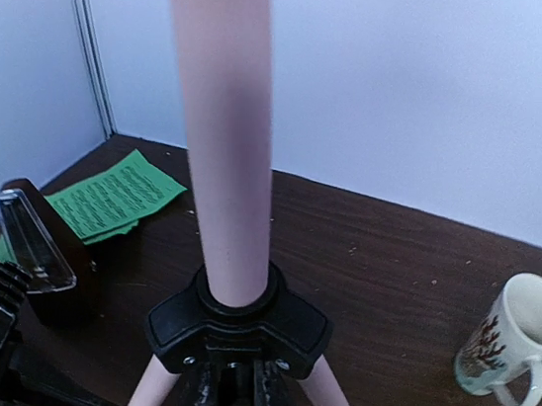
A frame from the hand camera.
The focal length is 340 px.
If the gripper must avoid moving toward the metronome, should it shift left or right in the camera image?

right

If a detector's box slid from the white mug onto the metronome by mistake, did it slide right or left?

left

Suppose I mirror this picture across its vertical axis. Would the white mug then appear on the right or left?

left

